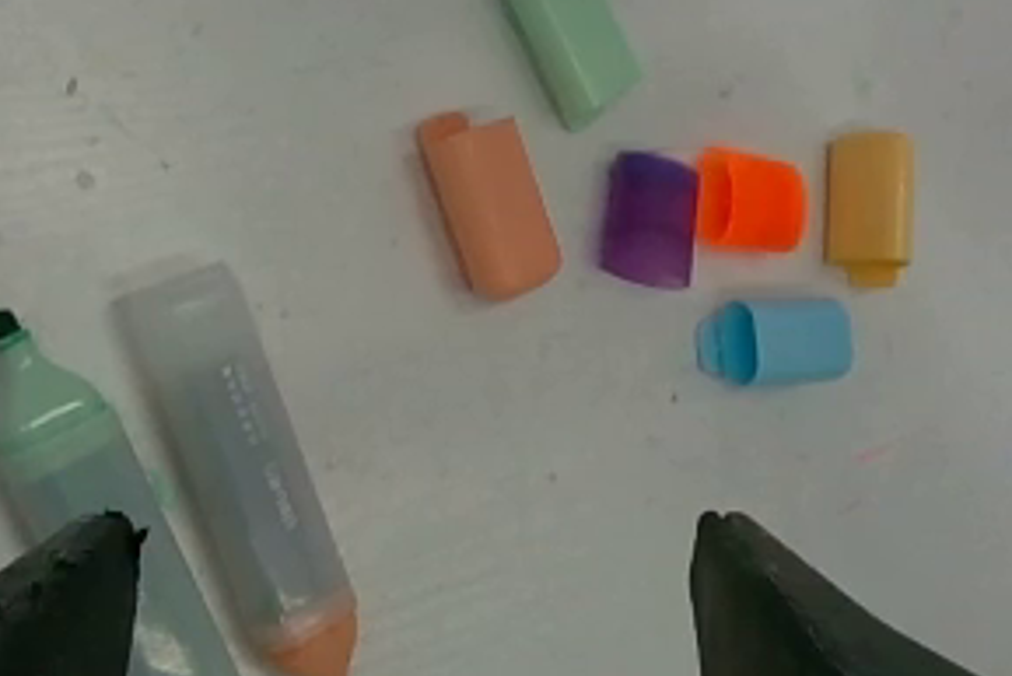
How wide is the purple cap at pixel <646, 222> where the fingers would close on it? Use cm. 2.4
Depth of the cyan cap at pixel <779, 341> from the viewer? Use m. 0.366
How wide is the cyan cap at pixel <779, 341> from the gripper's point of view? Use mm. 24
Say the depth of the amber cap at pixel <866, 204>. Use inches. 15.6
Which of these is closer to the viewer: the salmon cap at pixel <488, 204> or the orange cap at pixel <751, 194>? salmon cap
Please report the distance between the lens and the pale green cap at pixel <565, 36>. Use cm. 33.1
